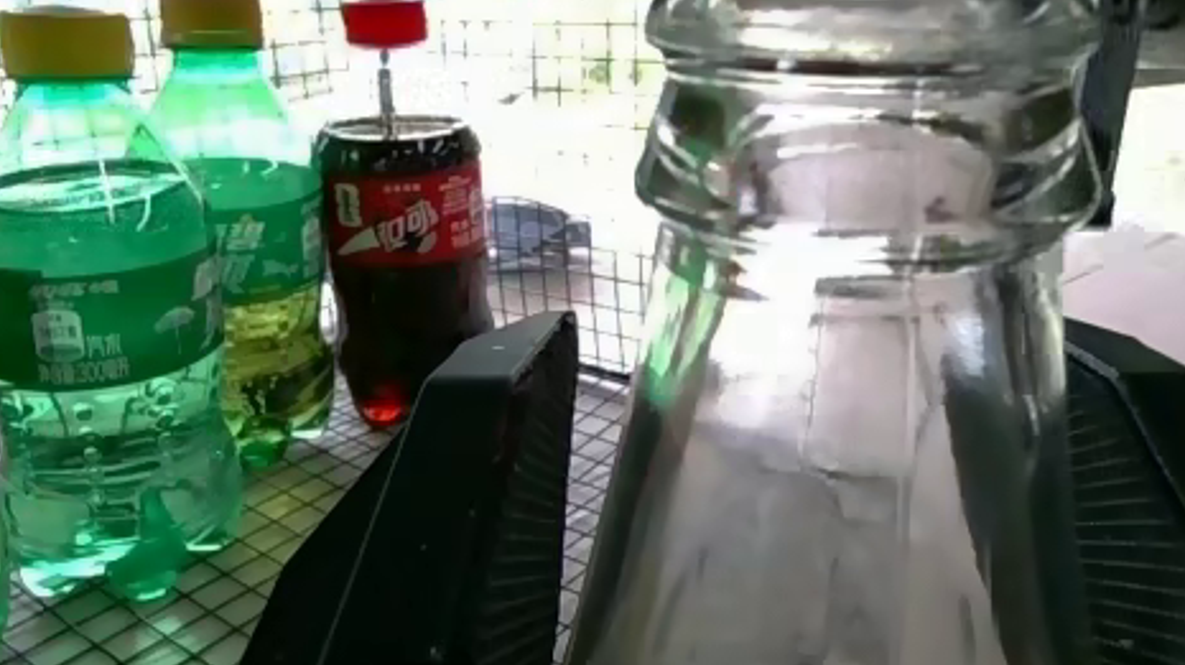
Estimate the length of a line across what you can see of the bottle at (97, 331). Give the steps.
True size ~ 16.3 cm
Edges: (45, 8), (141, 597)
Apparent size = sqrt((141 - 45)**2 + (597 - 8)**2) = 597 px
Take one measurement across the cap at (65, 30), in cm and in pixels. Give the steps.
True size ~ 1.8 cm
Edges: (65, 5), (67, 76)
Apparent size = sqrt((67 - 65)**2 + (76 - 5)**2) = 71 px
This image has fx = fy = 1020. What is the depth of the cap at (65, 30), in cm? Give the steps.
Distance from the camera = focal length * true size / apparent size = 1020 * 1.8 / 71 = 25.9 cm
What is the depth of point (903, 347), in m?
0.073
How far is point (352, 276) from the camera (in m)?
0.364
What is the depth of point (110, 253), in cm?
25.5
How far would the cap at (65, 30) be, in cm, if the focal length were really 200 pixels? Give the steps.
Distance from the camera = focal length * true size / apparent size = 200 * 1.8 / 71 = 5.1 cm
